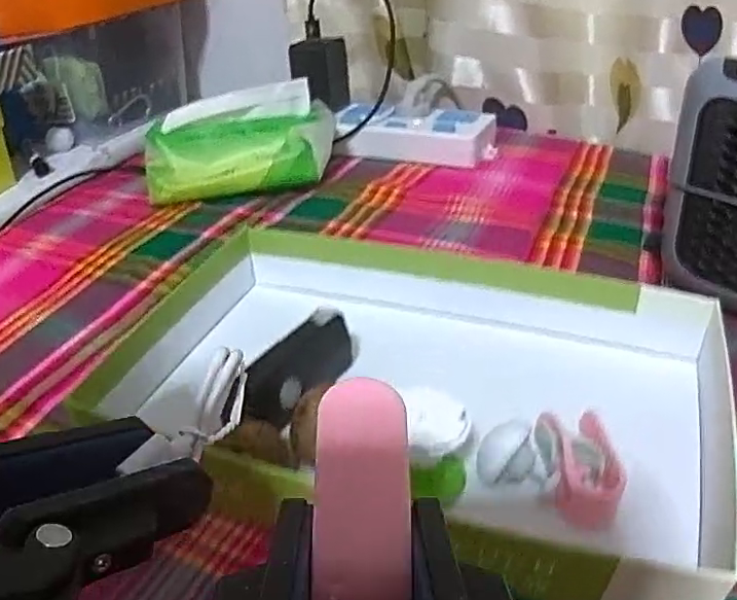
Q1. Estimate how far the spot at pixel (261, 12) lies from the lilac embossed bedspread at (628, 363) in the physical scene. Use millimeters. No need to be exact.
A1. No lilac embossed bedspread in this image.

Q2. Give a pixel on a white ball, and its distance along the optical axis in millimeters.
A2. (509, 457), 208 mm

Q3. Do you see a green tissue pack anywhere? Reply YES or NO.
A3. YES.

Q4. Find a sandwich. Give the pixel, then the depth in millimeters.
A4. Not in this picture.

